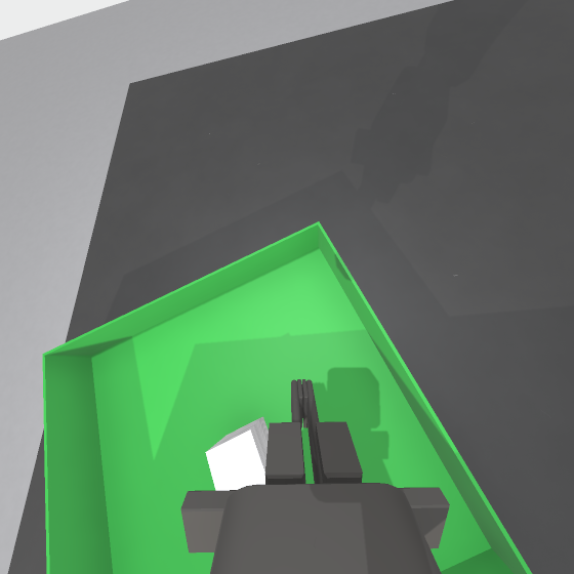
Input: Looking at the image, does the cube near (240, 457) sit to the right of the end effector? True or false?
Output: false
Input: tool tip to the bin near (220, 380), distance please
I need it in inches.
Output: 5.1 in.
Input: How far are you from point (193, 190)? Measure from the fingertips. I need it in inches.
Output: Distance is 12.8 in.
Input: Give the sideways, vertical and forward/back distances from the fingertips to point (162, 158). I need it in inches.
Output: 8.5 in left, 8.6 in up and 11.4 in forward in the gripper frame.
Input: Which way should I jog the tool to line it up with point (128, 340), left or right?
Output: Easy: left.
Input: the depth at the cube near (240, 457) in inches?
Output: It's about 6.8 in away.
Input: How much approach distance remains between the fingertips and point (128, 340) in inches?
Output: 5.0 in ahead.
